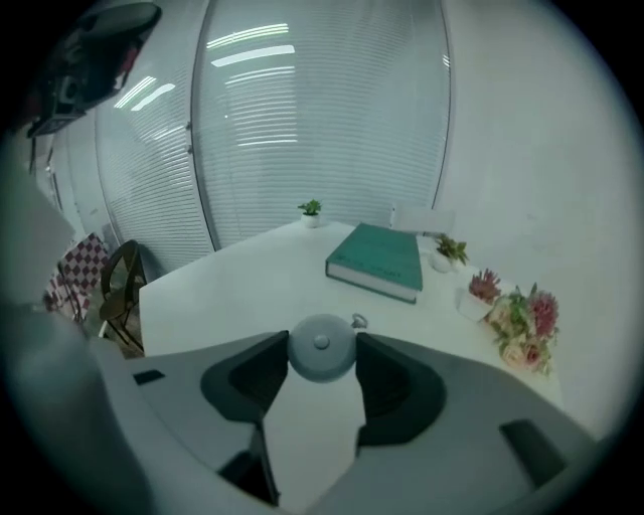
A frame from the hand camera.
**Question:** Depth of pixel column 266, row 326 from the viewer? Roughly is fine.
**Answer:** About 19 centimetres

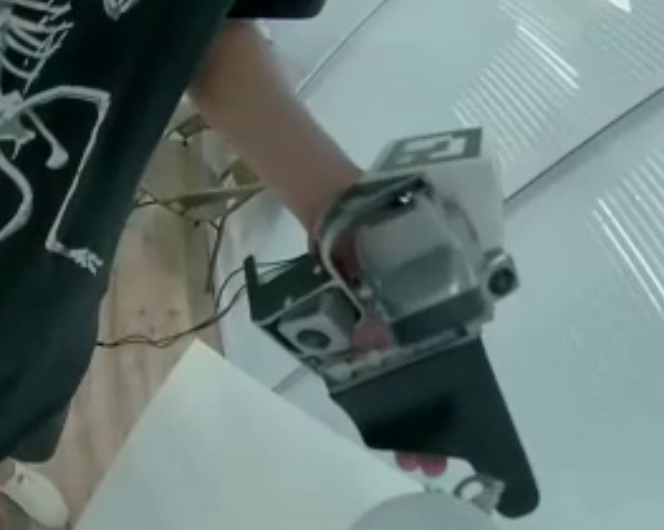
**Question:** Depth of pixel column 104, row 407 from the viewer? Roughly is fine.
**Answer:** About 110 centimetres

